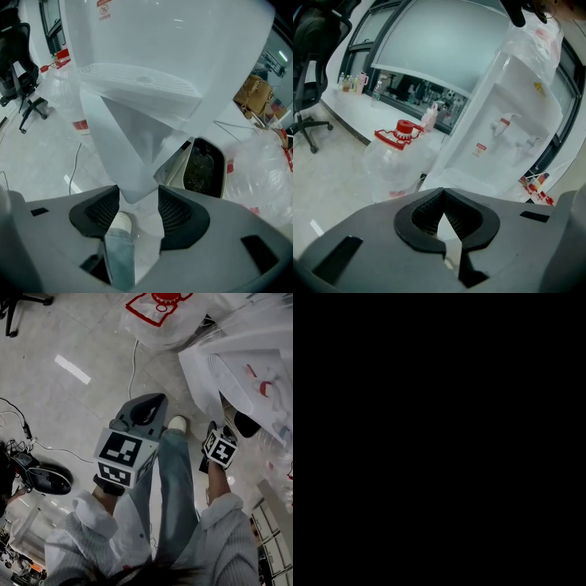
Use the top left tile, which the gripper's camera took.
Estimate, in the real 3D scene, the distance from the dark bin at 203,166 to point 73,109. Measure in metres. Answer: ~0.612 m
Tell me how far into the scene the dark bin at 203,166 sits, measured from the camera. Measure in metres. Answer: ~0.380 m
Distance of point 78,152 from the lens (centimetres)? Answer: ~46.5 cm
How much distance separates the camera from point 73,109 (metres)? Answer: ~0.238 m
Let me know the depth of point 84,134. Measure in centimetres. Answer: ~35.8 cm
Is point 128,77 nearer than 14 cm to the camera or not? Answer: Yes
